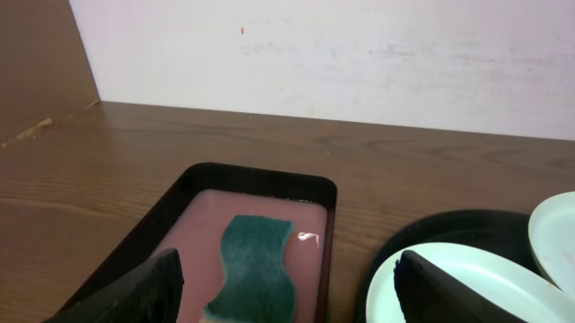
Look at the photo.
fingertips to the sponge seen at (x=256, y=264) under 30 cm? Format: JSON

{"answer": true}

